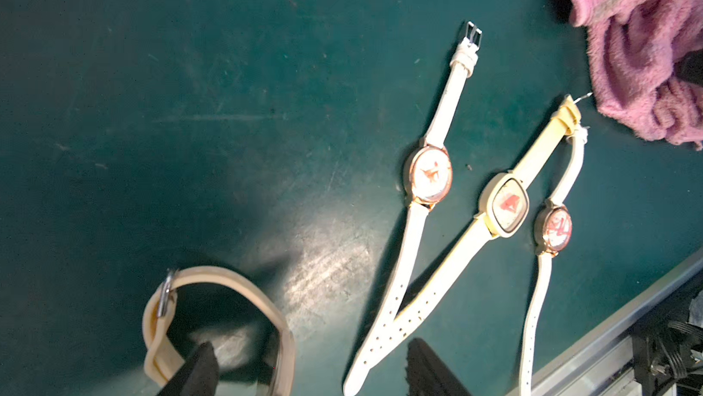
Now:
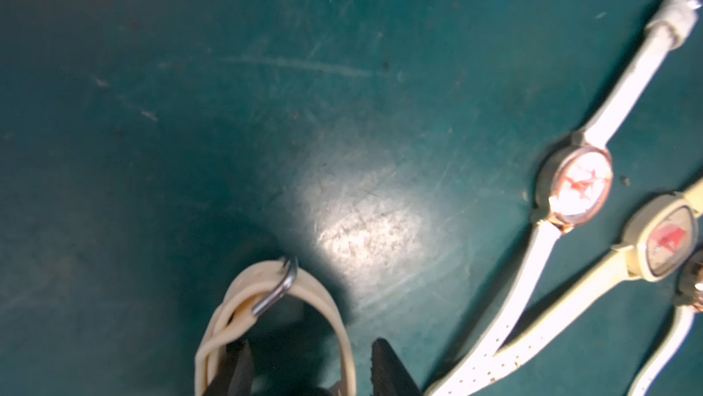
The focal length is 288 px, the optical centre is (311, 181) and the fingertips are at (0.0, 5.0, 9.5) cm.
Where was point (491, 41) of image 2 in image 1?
[345, 86]
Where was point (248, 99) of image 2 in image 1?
[175, 146]
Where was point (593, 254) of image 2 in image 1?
[462, 224]
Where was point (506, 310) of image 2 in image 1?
[398, 273]
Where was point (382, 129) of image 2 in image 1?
[278, 153]
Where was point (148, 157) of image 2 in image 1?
[102, 196]
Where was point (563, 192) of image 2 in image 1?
[418, 180]
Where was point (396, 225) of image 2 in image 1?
[303, 222]
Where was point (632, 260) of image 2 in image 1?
[489, 223]
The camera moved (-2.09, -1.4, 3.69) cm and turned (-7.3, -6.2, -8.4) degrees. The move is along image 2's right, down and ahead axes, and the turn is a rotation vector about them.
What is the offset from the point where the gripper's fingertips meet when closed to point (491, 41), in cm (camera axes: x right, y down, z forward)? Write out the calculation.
In image 1: (345, 86)
Lens distortion: small
Corrected for the turn = (345, 86) rotated by (7.3, 6.2, 8.4) degrees = (397, 50)
Parallax in x = 397 − 491 = -94 px
Pixels from centre = 397 − 311 = 86 px
Depth = (focal length × move right − pixels from centre × move ahead) / parallax = (288 × (-2.09) − 86 × 3.69) / (-94) = (-601.92 − 317.34) / (-94) = -919.26 / (-94) = 9.8 cm
Right of the camera ≈ 6.1 cm
Down from the camera ≈ -4.5 cm
Offset = (right, down, depth) − fingertips = (6.1, -4.5, 9.8) − (0.0, 5.0, 9.5) = (6.1, -9.5, 0.3) cm
Between the fingers? no
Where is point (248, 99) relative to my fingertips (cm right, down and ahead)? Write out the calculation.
In image 1: (175, 146)
Lens distortion: small
Corrected for the turn = (175, 146) rotated by (7.3, 6.2, 8.4) degrees = (217, 93)
Parallax in x = 217 − 248 = -31 px
Pixels from centre = 217 − 311 = -94 px
Depth = (focal length × move right − pixels from centre × move ahead) / parallax = (288 × (-2.09) − (-94) × 3.69) / (-31) = (-601.92 − (-346.86)) / (-31) = -255.06 / (-31) = 8.2 cm
Right of the camera = (x − centre x) × depth / focal length = (248 − 311) × 8.2 / 288 = -1.8 cm
Down from the camera = (y − centre y) × depth / focal length = (99 − 181) × 8.2 / 288 = -2.3 cm
Offset = (right, down, depth) − fingertips = (-1.8, -2.3, 8.2) − (0.0, 5.0, 9.5) = (-1.8, -7.3, -1.3) cm
Between the fingers? no
